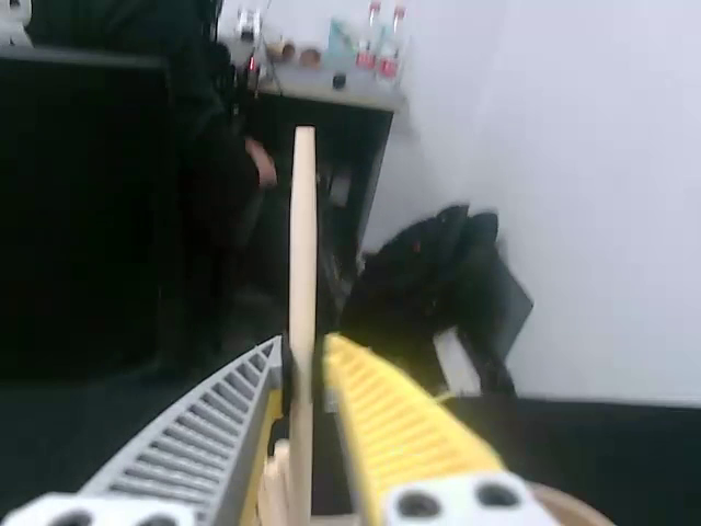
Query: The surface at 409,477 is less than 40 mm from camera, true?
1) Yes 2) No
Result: 2) No
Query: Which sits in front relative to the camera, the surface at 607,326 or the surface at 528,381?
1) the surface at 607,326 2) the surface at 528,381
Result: 1) the surface at 607,326
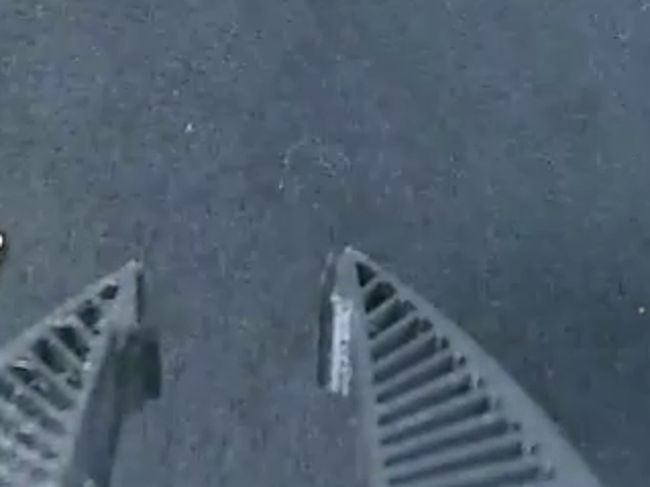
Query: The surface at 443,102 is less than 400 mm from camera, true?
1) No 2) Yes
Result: 2) Yes
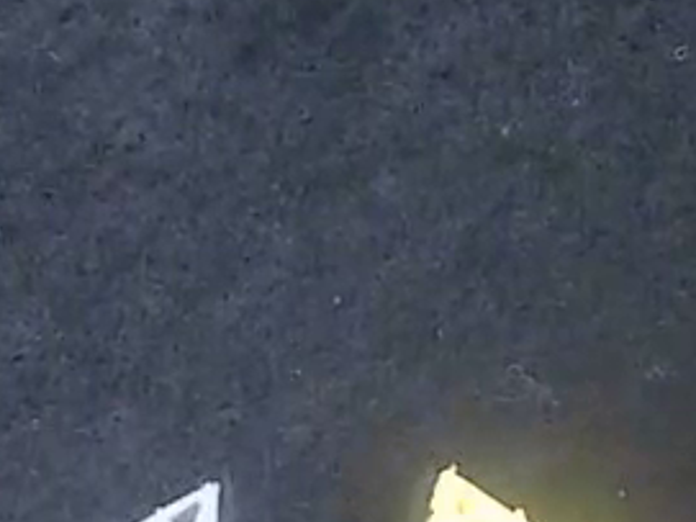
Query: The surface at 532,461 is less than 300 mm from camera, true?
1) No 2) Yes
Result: 2) Yes
